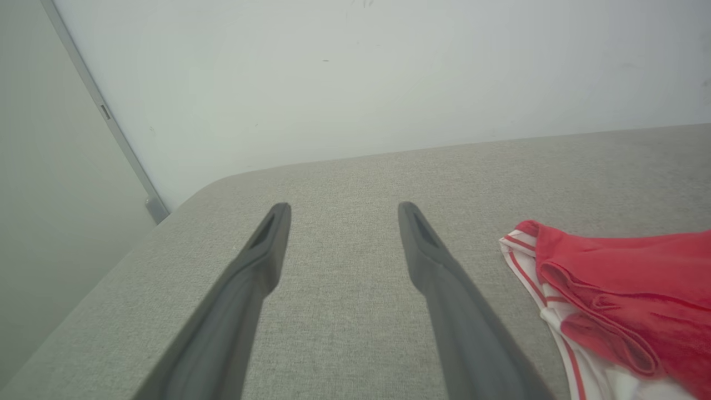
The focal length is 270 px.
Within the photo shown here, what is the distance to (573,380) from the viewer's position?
0.165 meters

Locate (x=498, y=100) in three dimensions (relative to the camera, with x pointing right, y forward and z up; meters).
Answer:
(0.327, 0.625, 0.210)

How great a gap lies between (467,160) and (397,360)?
0.317 m

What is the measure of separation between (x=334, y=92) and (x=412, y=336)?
571 mm

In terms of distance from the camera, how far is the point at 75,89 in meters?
0.628

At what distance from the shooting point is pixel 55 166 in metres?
0.586

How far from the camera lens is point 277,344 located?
21.6cm

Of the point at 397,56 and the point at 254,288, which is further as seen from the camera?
the point at 397,56

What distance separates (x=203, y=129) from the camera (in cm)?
73.6

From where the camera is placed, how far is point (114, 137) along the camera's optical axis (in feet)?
2.403

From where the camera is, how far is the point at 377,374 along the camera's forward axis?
189 mm

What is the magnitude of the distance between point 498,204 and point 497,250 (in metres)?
0.074

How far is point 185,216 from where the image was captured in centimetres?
43.6

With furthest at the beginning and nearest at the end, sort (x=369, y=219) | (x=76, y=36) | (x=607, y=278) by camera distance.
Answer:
(x=76, y=36) > (x=369, y=219) > (x=607, y=278)

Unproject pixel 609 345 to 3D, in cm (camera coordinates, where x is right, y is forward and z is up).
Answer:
(14.9, 15.3, -9.2)

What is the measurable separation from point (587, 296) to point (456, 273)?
0.516 ft

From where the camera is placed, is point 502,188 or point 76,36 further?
point 76,36

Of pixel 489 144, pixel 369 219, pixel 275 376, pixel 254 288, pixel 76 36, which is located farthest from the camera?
pixel 76 36

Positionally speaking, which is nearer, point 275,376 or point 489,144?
point 275,376

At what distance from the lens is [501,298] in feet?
0.705

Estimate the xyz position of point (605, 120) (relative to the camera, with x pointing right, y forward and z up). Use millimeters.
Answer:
(589, 626, 167)

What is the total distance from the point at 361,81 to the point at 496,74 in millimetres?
301

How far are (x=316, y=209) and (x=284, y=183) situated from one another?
12.7 cm
